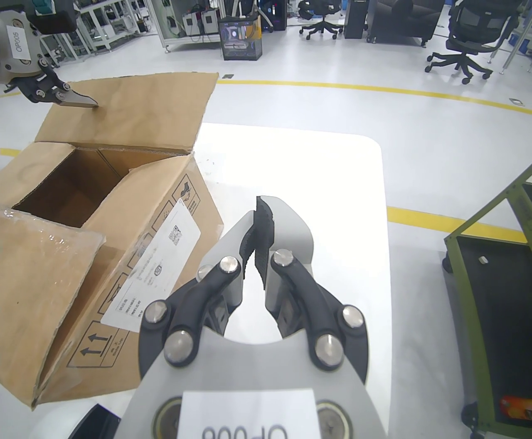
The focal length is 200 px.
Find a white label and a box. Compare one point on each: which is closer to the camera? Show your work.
White label: pixel (152, 279), depth ~ 20.8 cm
Box: pixel (87, 196), depth ~ 38.1 cm
Compare the depths: 20.8 < 38.1
Closer: white label
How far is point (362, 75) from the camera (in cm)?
196.6
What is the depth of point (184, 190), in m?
0.234
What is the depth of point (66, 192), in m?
0.352
